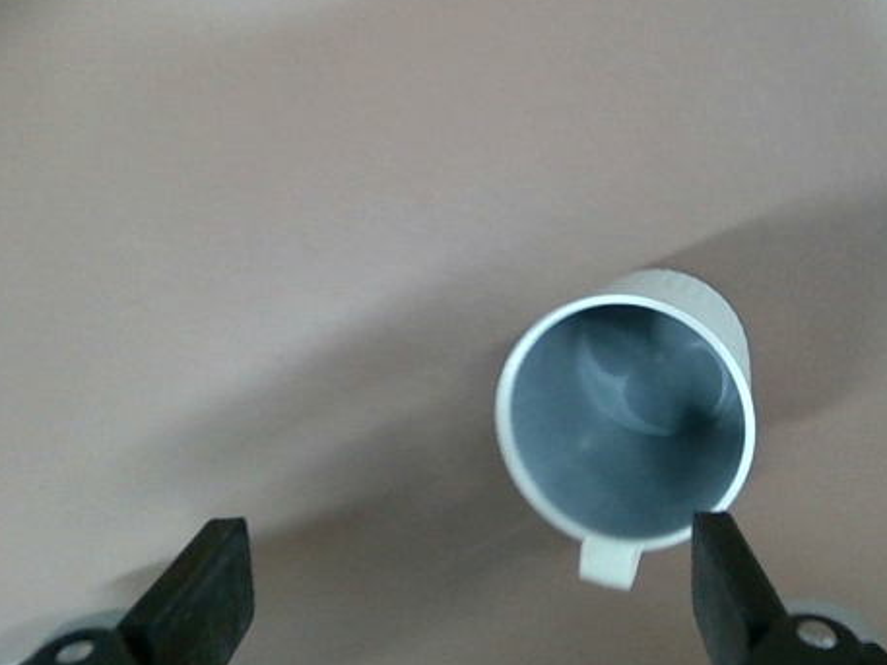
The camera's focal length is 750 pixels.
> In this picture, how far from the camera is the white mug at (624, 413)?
Roughly 32.4 centimetres.
